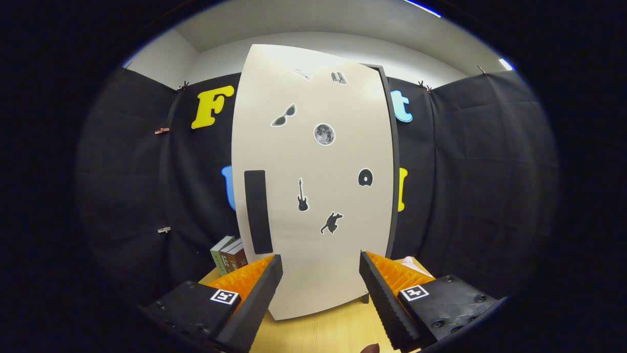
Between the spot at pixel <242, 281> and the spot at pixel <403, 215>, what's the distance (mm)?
1083
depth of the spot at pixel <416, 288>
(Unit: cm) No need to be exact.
6
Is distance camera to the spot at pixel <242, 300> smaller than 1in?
Nope.
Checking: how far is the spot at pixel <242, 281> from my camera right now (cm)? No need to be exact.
9
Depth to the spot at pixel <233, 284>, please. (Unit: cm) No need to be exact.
8
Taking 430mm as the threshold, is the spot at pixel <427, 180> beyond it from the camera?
Yep.
